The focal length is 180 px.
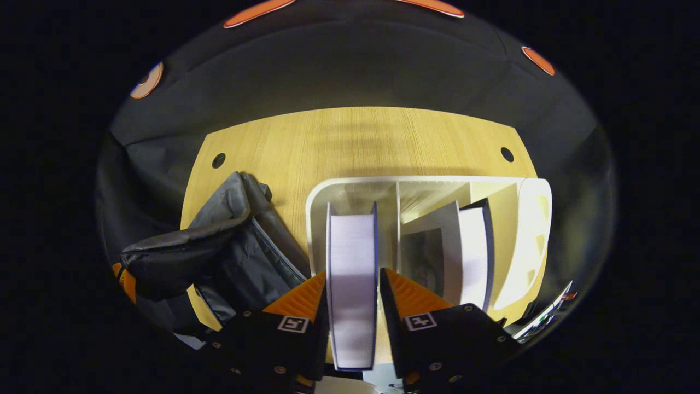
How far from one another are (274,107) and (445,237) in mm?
501

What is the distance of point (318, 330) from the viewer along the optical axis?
67 mm

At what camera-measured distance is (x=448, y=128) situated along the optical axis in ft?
1.23

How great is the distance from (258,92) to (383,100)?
313mm

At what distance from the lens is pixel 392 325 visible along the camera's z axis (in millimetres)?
71

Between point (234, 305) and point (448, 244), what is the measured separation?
0.42 metres

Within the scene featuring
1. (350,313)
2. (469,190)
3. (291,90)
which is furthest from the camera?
(291,90)

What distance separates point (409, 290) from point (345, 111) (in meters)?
0.47

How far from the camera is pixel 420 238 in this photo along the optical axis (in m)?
0.17

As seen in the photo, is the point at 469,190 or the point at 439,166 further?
the point at 439,166

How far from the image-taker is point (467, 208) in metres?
0.10

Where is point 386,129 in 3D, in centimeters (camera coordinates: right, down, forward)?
(8.6, -19.8, 38.5)

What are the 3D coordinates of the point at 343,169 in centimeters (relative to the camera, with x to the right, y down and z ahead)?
(-1.6, -7.6, 36.5)

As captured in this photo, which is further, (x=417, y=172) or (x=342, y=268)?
(x=417, y=172)

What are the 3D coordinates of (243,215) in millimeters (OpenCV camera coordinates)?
(-176, 27, 248)

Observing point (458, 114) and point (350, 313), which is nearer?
point (350, 313)

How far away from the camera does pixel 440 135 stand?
0.37m

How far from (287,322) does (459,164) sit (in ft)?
1.42

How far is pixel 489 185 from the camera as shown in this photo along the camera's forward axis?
0.533 feet

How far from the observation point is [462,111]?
0.36 m

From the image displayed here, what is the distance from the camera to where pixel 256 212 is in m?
0.31

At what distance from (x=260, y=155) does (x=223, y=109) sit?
0.21 meters

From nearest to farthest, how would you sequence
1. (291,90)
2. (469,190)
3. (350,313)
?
(350,313) < (469,190) < (291,90)
